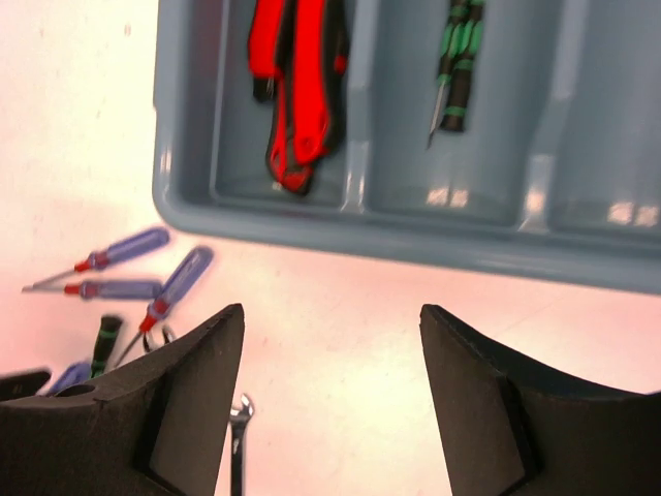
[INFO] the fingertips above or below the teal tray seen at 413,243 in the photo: below
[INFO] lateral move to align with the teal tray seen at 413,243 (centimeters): right 4.9
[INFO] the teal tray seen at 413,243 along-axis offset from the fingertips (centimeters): 8.3
